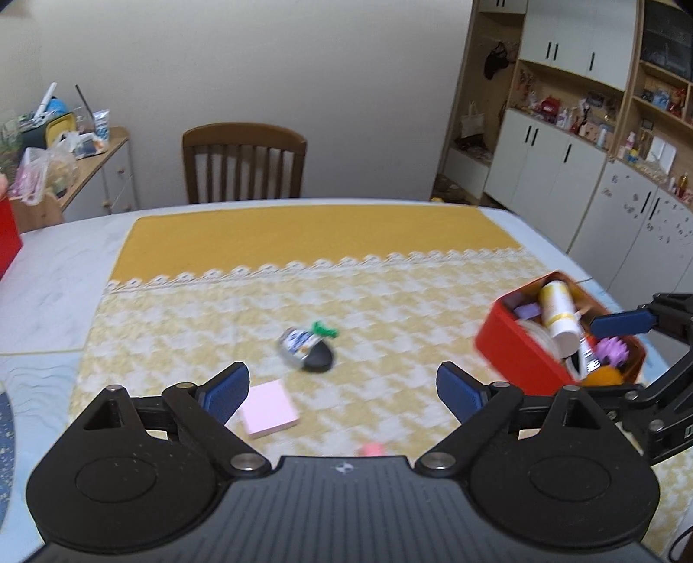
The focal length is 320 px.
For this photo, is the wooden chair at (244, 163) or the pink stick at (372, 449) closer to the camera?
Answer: The pink stick.
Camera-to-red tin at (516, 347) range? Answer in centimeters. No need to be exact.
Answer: Approx. 28cm.
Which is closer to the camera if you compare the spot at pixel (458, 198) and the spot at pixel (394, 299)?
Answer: The spot at pixel (394, 299).
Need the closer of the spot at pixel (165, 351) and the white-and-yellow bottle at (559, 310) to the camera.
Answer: The spot at pixel (165, 351).
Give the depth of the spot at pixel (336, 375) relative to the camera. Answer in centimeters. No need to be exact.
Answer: Approx. 29cm.
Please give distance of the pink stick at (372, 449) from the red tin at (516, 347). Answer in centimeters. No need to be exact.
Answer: Approx. 17cm.
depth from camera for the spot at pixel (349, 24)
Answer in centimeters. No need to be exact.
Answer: Approx. 85cm.
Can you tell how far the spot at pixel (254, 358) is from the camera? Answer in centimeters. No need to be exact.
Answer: Approx. 29cm.
